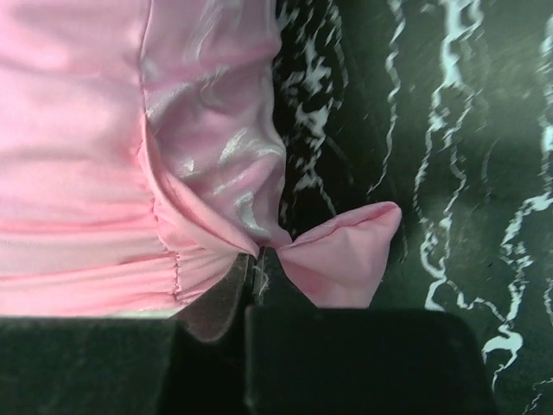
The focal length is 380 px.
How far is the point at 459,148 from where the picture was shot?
249mm

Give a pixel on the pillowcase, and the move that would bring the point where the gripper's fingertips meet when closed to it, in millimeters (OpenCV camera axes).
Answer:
[31, 156], offset (-81, -38, -14)

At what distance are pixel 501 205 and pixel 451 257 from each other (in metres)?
0.05

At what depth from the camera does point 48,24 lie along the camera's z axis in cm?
12.9

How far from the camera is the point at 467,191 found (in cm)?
25.1

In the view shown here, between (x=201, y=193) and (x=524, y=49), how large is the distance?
0.21 metres

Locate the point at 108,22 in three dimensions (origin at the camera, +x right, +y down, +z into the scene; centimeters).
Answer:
(-6.0, -6.6, 13.3)

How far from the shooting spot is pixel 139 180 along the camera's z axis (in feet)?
0.47

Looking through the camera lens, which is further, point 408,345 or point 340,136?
point 340,136

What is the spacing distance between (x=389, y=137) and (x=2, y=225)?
0.769 ft

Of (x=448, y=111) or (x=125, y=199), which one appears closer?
(x=125, y=199)

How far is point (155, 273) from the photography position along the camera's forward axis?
0.15 metres

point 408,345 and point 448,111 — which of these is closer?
point 408,345

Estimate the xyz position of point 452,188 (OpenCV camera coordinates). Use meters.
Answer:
(0.121, -0.013, 0.256)

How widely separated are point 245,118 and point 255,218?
0.152 ft

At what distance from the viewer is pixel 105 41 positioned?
0.13 m

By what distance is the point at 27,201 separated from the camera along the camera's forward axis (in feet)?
0.45

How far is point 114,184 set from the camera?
0.469 feet
